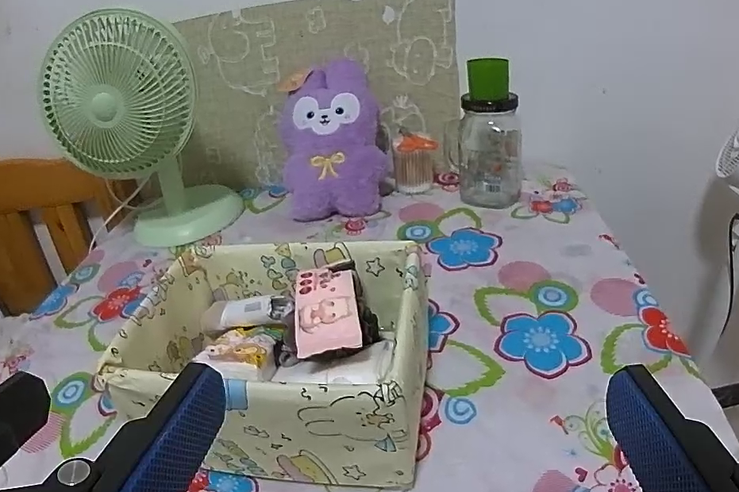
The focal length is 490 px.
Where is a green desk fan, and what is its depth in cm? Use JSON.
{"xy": [116, 77], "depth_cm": 45.1}
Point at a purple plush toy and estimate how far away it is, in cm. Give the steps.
Pixel: (336, 167)
Endpoints: (284, 142), (375, 135)
Size in pixels = sqrt((375 - 284)^2 + (142 - 135)^2) = 91 px
Physical size: about 12.1 cm
Depth = focal length * physical size / size in pixels = 490 * 12.1 / 91 = 65.2 cm
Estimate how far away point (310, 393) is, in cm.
23.2
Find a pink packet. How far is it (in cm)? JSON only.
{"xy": [328, 320], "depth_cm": 28.6}
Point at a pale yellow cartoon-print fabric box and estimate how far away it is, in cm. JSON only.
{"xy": [354, 436], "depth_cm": 24.7}
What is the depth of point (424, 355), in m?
0.33
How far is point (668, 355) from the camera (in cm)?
35.7
